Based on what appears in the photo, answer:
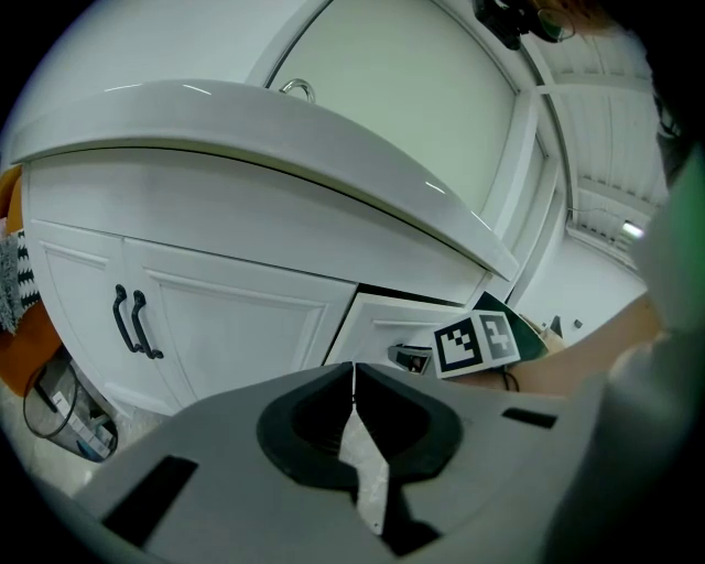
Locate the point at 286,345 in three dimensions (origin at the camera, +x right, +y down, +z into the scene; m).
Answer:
(-0.098, 0.095, 0.230)

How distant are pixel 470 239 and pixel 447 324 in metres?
0.117

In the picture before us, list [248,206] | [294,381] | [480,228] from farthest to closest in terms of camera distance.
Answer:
[480,228]
[248,206]
[294,381]

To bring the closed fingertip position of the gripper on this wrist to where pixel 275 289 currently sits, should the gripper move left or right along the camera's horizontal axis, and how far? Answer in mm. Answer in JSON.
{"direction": "left", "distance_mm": 96}

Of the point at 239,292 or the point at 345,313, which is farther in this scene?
the point at 345,313

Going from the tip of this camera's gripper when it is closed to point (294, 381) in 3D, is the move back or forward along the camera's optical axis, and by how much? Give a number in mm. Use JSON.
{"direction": "back", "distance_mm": 35}

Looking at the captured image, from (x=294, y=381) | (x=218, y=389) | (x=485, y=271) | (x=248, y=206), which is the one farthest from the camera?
(x=485, y=271)

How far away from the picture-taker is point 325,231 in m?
0.168

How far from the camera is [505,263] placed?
26.1 centimetres

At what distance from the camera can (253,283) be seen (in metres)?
0.169

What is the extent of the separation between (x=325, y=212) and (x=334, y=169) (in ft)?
0.171

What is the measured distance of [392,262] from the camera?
21.5 cm

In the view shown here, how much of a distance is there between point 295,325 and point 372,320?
0.115m

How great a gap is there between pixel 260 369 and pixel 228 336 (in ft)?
0.292

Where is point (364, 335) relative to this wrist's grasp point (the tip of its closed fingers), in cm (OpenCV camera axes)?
(1.1, 3.5, 15.7)

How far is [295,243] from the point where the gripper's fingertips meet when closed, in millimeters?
126

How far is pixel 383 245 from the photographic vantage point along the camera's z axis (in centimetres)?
19.8

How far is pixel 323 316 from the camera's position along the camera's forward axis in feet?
0.734

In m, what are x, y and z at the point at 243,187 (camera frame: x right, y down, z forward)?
(-0.096, -0.083, 0.121)

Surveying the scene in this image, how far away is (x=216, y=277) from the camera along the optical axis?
150 mm

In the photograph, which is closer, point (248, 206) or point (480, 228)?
point (248, 206)

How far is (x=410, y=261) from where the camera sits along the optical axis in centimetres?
22.4

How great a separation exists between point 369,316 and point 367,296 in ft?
0.127

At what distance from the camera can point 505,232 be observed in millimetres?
1069

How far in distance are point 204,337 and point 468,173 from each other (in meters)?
1.500

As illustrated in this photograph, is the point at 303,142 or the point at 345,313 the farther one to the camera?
the point at 345,313

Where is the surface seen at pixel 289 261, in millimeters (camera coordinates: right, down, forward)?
(-68, -22, 171)
